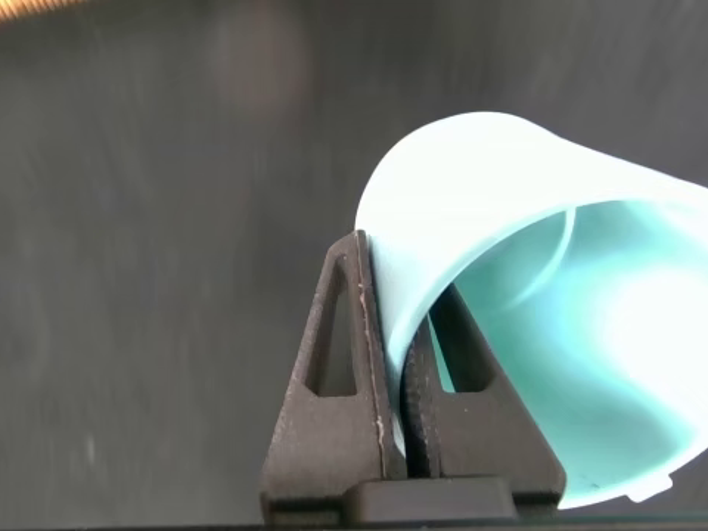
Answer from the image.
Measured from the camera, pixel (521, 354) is 154 mm away.
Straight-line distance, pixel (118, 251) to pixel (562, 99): 222 mm.
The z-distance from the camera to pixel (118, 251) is 209 mm.
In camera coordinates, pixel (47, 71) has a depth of 189 mm.
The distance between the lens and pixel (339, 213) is 225 mm.
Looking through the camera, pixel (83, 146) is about 198 mm away.
